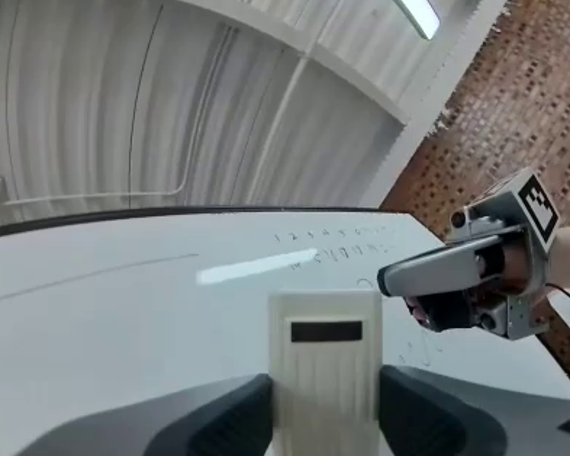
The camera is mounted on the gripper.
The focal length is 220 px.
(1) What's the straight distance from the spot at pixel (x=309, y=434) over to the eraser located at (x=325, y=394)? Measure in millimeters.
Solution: 21
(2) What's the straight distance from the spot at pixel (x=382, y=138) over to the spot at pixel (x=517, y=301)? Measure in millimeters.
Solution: 2427
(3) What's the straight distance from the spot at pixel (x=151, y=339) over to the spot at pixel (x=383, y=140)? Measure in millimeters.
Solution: 2529
